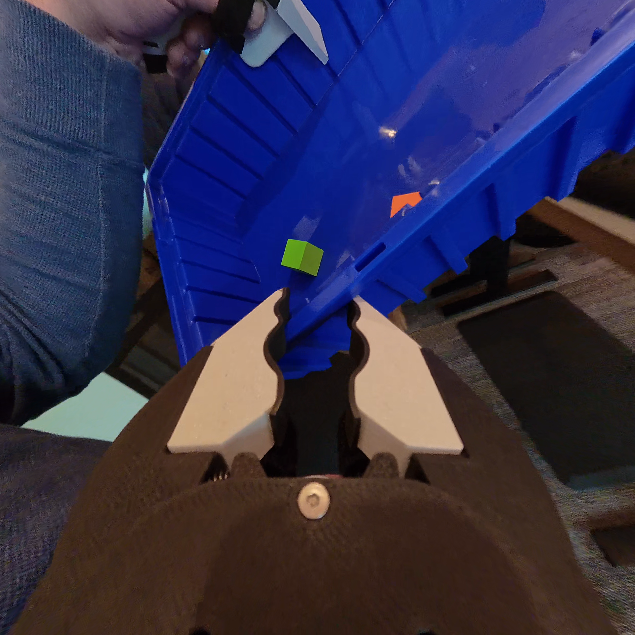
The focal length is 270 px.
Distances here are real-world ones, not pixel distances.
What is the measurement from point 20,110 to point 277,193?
0.643 feet

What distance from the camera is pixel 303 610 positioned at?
0.038 m

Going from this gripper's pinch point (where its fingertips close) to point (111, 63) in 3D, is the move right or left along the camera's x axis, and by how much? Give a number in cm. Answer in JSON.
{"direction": "left", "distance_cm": 14.4}

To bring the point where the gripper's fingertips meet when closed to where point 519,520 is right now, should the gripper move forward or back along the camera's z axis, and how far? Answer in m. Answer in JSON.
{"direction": "back", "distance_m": 0.102}

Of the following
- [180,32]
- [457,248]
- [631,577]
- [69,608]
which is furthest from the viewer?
[631,577]

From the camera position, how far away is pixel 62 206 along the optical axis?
0.203 m

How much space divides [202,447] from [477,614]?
56 mm

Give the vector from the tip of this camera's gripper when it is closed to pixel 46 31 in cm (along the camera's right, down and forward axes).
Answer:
(-16.5, -15.9, 1.0)

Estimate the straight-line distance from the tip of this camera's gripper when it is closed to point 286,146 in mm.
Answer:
237

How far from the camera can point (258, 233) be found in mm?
311

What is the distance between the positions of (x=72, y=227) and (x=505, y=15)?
1.151ft

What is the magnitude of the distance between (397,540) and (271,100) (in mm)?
343

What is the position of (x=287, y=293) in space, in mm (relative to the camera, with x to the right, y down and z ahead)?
(-14, -11, 127)

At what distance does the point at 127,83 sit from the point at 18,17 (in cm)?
5.4

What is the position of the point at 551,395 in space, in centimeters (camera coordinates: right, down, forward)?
(93.2, 31.0, 106.2)

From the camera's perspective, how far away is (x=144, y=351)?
0.924 metres

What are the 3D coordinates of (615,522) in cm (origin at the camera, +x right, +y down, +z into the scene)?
(91.9, 63.0, 82.0)

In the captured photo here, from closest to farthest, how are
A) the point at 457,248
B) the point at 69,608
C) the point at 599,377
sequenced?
the point at 69,608 → the point at 457,248 → the point at 599,377

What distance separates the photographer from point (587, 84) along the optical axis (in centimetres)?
7.6

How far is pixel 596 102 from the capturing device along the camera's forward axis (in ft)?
0.298

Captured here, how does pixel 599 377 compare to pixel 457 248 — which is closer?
pixel 457 248

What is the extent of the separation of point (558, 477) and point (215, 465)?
131.5cm

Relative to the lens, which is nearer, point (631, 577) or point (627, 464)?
point (631, 577)

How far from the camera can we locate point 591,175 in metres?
0.290

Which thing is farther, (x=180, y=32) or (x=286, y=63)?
(x=286, y=63)

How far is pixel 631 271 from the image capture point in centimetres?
25.8

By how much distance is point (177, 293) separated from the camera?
0.719 feet
